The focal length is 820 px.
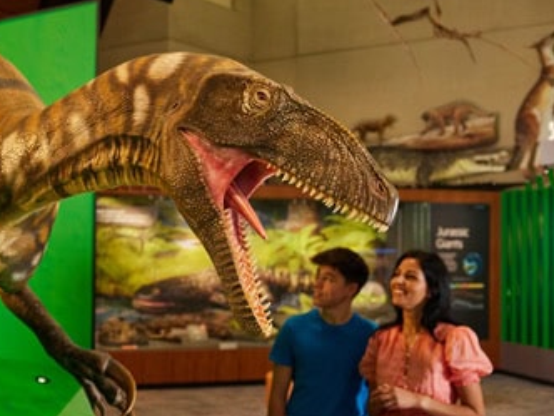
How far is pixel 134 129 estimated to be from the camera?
1.14m

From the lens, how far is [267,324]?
1049mm

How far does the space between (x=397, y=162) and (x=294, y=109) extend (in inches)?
447

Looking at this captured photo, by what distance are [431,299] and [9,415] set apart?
1440 mm

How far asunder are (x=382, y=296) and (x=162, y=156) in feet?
30.6

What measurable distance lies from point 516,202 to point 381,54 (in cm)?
301

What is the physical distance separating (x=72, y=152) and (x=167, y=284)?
8.09 m

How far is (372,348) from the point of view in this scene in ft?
9.52

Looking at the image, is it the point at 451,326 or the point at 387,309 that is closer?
the point at 451,326

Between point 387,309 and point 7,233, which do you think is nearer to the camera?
point 7,233

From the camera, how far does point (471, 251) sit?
11.0m

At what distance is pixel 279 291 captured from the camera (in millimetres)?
9630

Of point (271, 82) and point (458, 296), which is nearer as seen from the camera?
point (271, 82)

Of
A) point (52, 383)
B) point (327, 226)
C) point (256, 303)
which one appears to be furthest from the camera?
point (327, 226)

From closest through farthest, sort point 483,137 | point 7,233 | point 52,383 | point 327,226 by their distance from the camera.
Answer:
1. point 7,233
2. point 52,383
3. point 327,226
4. point 483,137

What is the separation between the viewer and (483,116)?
11.5 m

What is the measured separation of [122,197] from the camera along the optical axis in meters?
8.95

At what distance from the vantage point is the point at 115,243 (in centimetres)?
894

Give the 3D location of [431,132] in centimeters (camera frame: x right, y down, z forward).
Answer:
(219, -107, 1197)

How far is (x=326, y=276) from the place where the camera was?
115 inches

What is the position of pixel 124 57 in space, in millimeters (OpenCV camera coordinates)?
(-2350, -2313, 12528)

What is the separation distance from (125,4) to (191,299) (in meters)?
5.41

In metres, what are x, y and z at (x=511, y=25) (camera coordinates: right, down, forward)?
(3.14, -2.45, 11.39)
